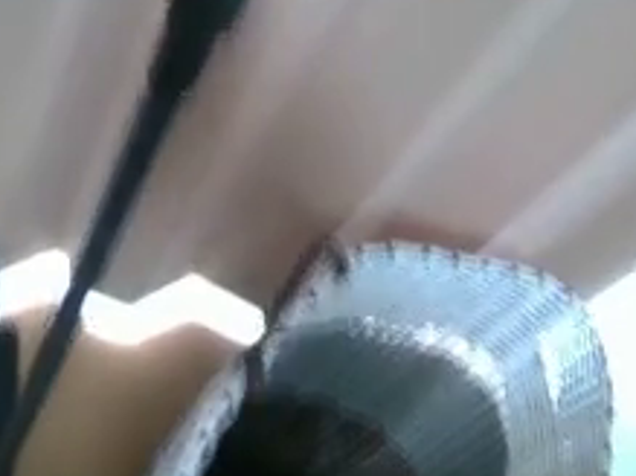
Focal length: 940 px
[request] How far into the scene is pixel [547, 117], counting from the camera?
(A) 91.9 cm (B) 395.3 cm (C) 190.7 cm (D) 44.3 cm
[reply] (A)
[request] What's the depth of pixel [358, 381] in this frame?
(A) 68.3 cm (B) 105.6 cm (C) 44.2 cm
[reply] (B)
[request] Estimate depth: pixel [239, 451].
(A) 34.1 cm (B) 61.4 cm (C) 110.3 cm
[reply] (C)
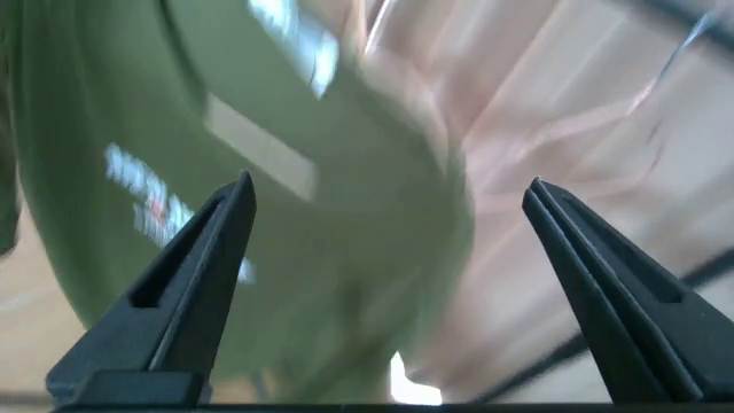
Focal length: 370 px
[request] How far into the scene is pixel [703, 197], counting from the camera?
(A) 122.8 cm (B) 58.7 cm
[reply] (B)
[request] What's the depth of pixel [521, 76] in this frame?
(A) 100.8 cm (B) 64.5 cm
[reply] (B)
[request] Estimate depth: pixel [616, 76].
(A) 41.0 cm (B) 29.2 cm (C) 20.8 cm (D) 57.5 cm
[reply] (D)
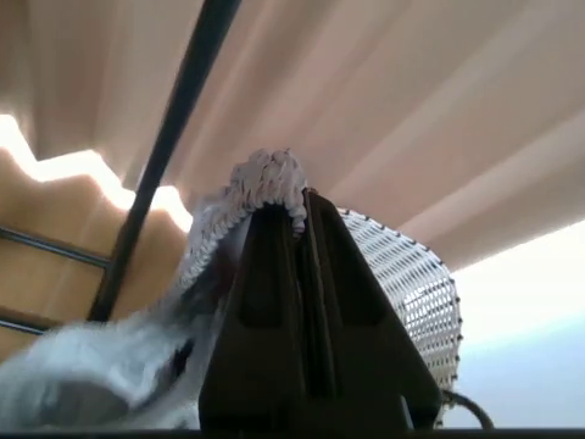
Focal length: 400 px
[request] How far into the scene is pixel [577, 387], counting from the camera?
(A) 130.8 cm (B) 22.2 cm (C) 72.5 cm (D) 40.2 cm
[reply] (C)
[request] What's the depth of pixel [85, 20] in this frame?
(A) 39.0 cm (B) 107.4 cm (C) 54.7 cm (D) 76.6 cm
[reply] (C)
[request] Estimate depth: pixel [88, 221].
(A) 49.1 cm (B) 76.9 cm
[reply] (B)
